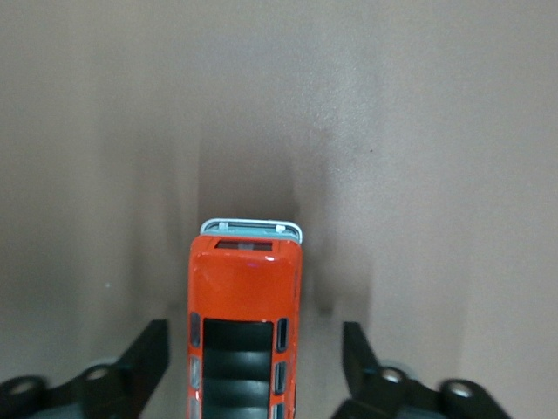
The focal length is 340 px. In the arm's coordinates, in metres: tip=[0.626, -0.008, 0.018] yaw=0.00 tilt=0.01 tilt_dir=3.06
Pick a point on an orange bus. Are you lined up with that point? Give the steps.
Orange bus: pixel (245, 271)
Going straight down, the gripper lands at: (258, 333)
Error right in the image ≈ -0.001 m
Error up in the image ≈ 0.042 m
Image right, in the arm's axes = (cos(yaw), sin(yaw)) = (cos(0.00), sin(0.00)) = (1.000, 0.000)
Image up, in the arm's axes = (-sin(yaw), cos(yaw)) = (0.000, 1.000)
Move = error right × image right + error up × image up = -0.001 × (1.000, 0.000) + 0.042 × (0.000, 1.000) = (-0.001, 0.042) m
New position = tip + move = (0.626, -0.008) + (-0.001, 0.042) = (0.625, 0.034) m
Length of the move = √((-0.001)² + 0.042²) = 0.042 m
Lined up (within 0.02 m)? 0.042 ≥ 0.02, so no
